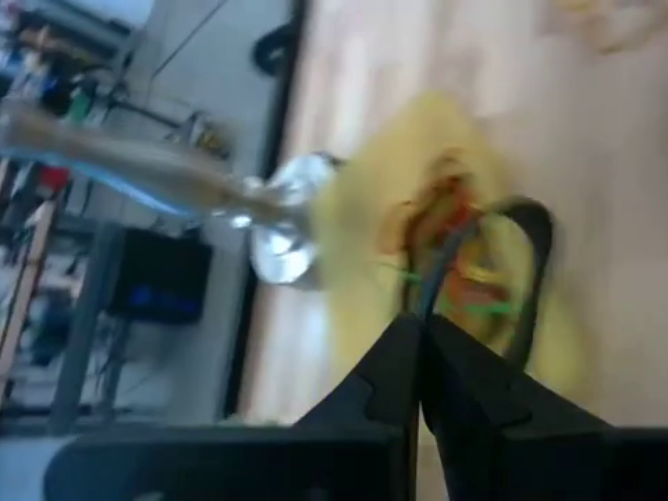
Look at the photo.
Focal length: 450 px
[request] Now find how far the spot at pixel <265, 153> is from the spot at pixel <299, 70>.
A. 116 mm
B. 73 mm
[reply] A
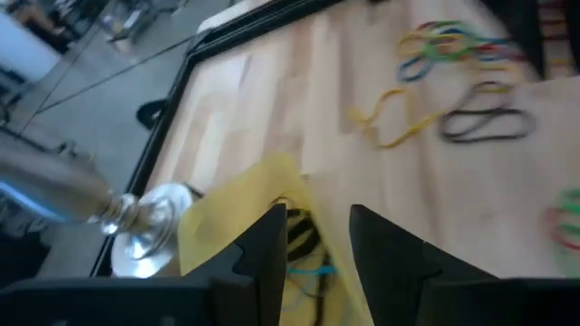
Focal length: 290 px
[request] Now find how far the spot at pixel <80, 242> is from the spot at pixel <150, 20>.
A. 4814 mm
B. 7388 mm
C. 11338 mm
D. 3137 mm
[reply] D
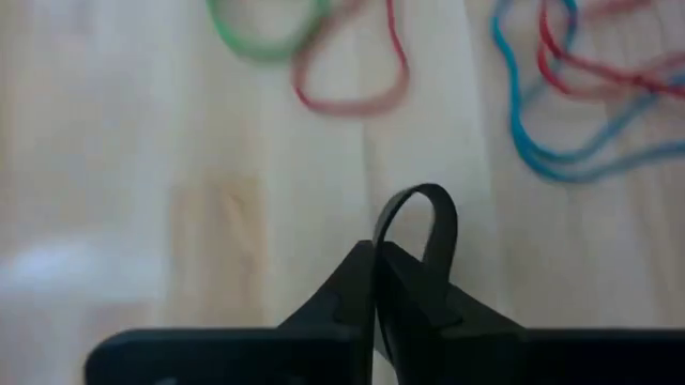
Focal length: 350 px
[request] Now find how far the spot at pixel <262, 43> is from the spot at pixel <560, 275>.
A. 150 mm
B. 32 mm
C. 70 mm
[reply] A
